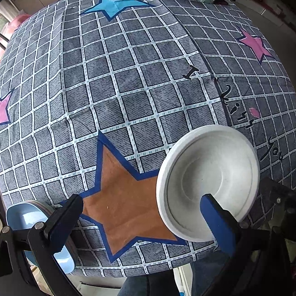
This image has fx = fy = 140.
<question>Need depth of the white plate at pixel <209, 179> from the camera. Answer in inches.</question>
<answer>~7.3 inches</answer>
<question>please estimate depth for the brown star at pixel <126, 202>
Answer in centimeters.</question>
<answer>~19.6 centimeters</answer>
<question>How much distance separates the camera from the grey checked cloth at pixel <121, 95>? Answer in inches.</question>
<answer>~7.8 inches</answer>
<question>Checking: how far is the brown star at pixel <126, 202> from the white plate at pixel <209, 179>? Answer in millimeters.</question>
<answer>~126 millimeters</answer>
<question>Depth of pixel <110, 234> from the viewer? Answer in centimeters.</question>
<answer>~19.3 centimeters</answer>
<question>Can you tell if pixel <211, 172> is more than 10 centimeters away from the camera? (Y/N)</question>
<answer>Y</answer>
